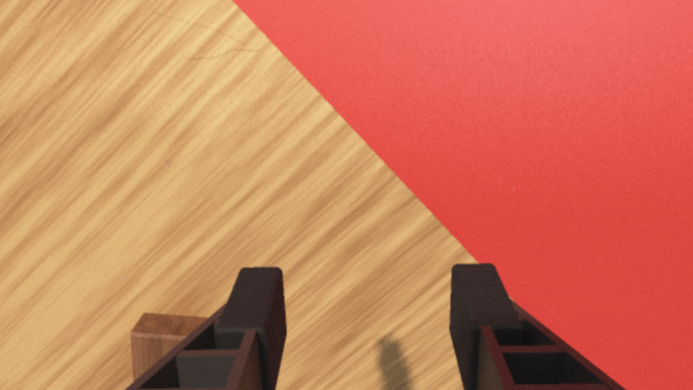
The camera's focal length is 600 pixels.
Which sits further from the lens, the spot at pixel [103, 70] or the spot at pixel [341, 370]?
Answer:
The spot at pixel [341, 370].
Which sits further from the lens, the spot at pixel [637, 318] or the spot at pixel [117, 19]?
Answer:
The spot at pixel [637, 318].
What depth does the camera see the spot at pixel [601, 37] at, in inches?
Answer:
7.9 inches.
